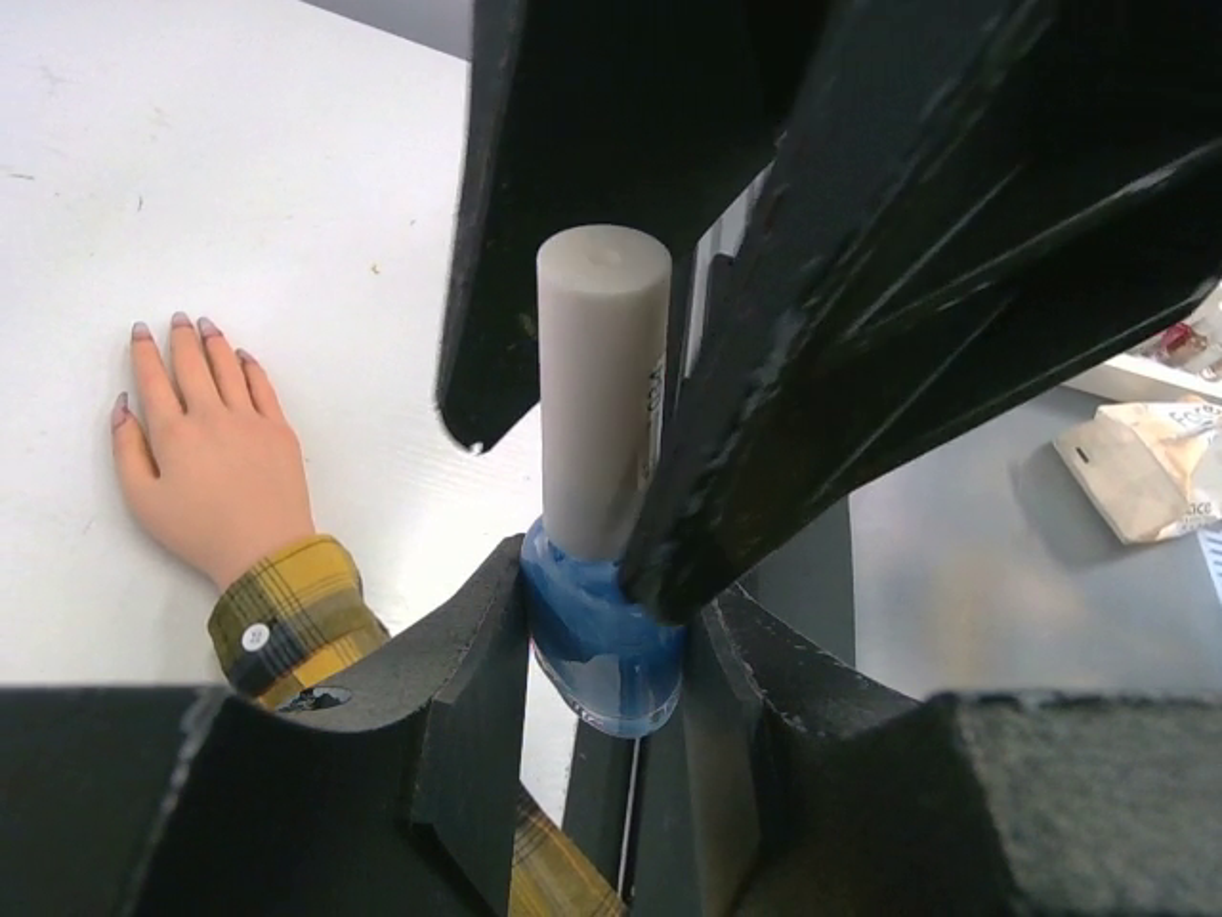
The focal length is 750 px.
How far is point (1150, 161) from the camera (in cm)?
7.3
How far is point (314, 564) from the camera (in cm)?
35.5
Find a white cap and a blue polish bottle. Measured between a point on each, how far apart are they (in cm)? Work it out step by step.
White cap: at (604, 276), depth ≈ 8.1 cm
Blue polish bottle: at (608, 658), depth ≈ 11.8 cm
Difference in the image plane ≈ 5.0 cm
Depth difference = 11.8 − 8.1 = 3.7 cm
Total distance = √(difference in the image plane² + depth difference²) = √(5.0² + 3.7²) = 6.2 cm
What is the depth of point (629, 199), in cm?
11.3
